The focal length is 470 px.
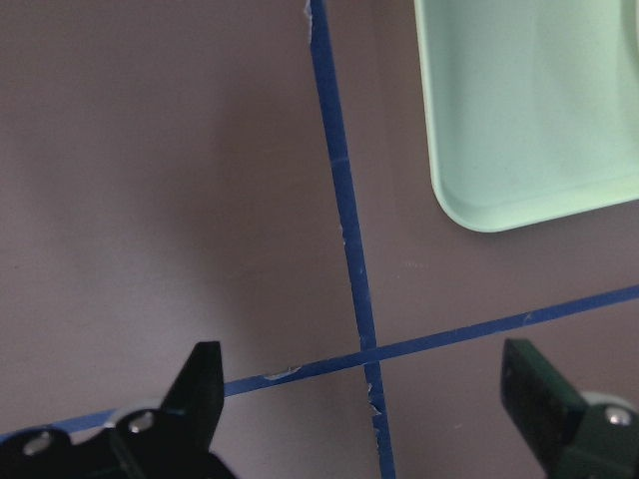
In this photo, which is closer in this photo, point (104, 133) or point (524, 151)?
point (104, 133)

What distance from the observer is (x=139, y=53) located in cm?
20.4

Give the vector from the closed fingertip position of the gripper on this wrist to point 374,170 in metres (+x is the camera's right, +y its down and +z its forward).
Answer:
(0.013, -0.073, 0.079)

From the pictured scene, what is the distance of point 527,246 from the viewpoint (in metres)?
0.268

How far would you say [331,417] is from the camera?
291 millimetres

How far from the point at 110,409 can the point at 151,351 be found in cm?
4.5

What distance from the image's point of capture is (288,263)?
25.0cm

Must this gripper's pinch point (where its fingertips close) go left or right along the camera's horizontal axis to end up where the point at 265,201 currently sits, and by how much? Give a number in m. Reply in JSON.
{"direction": "left", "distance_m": 0.043}

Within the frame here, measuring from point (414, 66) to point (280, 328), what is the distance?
15.5cm

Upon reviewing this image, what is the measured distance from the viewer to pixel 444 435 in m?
0.311

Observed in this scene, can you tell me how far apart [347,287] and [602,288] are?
0.160 meters

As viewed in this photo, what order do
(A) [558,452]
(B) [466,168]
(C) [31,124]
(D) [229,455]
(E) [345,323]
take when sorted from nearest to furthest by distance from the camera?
(A) [558,452]
(C) [31,124]
(B) [466,168]
(E) [345,323]
(D) [229,455]

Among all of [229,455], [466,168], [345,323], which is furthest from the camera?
[229,455]

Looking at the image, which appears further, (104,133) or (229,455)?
(229,455)

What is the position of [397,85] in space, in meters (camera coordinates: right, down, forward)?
(0.034, -0.073, 0.225)

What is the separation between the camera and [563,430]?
0.107m

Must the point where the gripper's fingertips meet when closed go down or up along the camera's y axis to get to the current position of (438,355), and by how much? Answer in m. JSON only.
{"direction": "down", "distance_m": 0.034}

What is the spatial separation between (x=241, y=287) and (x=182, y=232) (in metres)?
0.043

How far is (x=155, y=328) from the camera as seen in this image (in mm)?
252

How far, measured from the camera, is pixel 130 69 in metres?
0.206

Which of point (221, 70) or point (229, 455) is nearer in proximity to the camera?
point (221, 70)

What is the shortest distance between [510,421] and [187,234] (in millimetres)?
246

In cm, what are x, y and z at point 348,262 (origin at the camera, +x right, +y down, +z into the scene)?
(1.2, 1.4, 25.5)

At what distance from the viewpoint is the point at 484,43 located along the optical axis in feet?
0.733

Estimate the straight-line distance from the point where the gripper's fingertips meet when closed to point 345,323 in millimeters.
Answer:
110

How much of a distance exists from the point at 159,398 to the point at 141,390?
1.1 centimetres

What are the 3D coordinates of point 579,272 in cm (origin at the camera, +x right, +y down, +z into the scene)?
(15.1, 2.1, 28.0)
